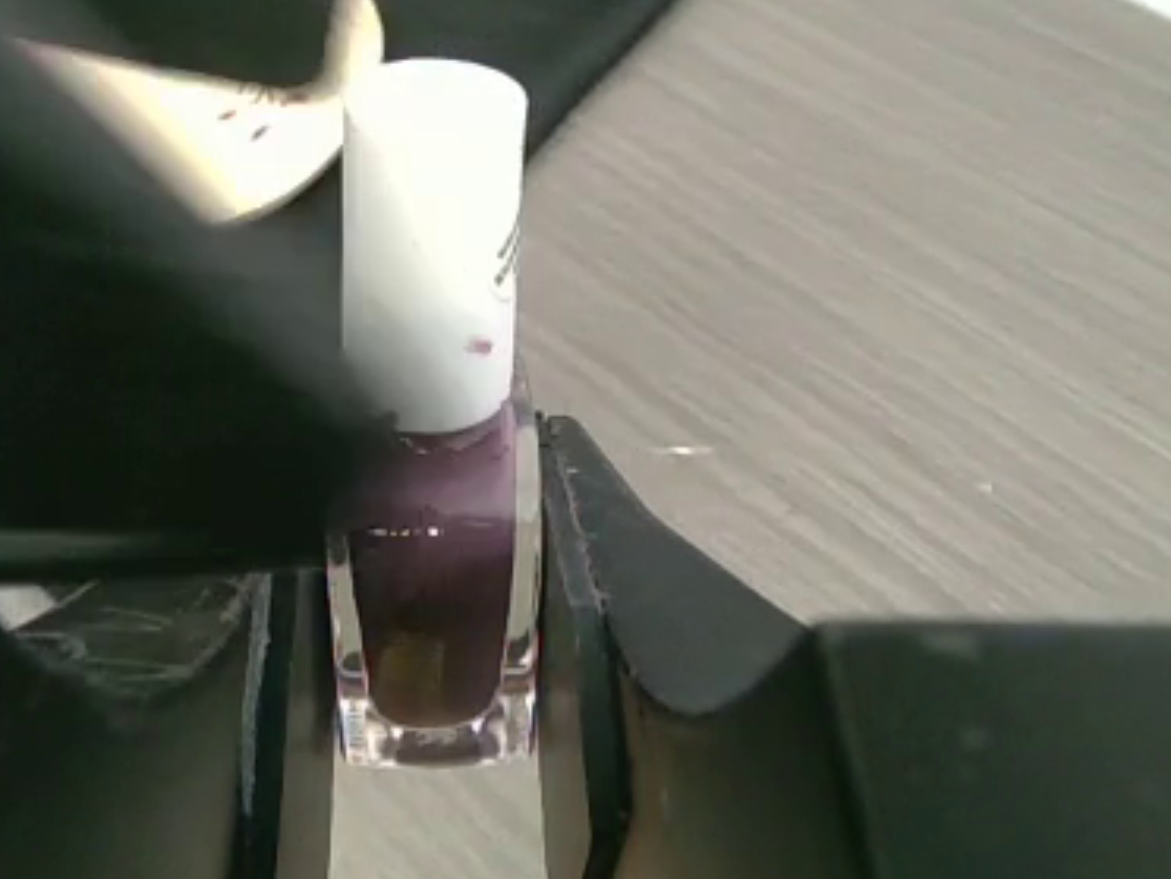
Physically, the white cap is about 3 cm in length.
